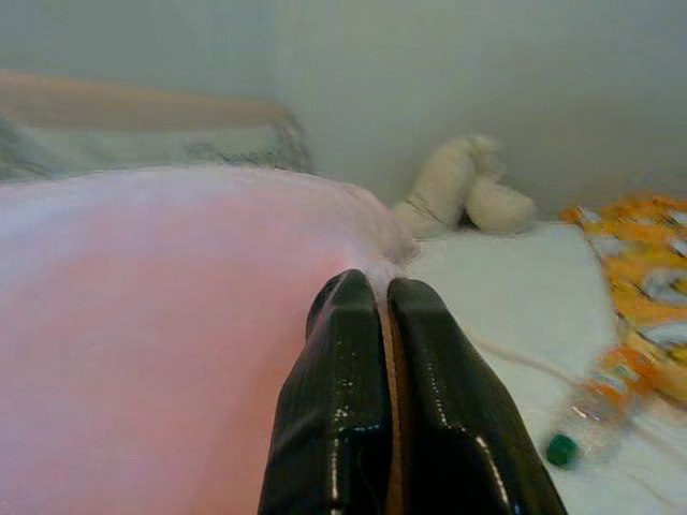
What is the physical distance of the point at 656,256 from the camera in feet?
3.102

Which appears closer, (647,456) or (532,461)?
(532,461)

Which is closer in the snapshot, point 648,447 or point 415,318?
point 415,318

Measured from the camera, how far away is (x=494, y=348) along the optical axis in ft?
2.202

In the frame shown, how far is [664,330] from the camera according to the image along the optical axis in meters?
0.636

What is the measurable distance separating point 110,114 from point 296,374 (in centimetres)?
97.2

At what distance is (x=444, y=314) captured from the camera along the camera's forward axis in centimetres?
7.8

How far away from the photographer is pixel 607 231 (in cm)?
118.4

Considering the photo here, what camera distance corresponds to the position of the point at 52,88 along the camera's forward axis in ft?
2.638

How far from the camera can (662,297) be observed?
751 millimetres

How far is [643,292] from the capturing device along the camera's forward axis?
0.784 m

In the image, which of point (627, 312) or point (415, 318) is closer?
point (415, 318)

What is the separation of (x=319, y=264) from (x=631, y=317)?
757 millimetres

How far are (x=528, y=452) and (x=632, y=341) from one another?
688mm

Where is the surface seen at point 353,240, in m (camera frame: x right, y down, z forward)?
(0.003, -0.003, 0.120)

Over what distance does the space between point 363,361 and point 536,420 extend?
0.521 meters

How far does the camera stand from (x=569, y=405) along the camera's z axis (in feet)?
1.616

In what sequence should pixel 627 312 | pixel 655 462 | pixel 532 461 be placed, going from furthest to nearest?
pixel 627 312 → pixel 655 462 → pixel 532 461

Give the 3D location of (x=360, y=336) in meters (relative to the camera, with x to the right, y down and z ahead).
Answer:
(0.003, 0.013, 0.068)

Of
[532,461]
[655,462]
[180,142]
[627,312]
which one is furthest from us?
[180,142]

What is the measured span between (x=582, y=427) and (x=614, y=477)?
5.4 centimetres

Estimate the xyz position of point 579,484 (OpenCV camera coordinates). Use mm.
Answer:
(224, 221, 413)

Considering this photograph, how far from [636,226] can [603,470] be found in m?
0.966
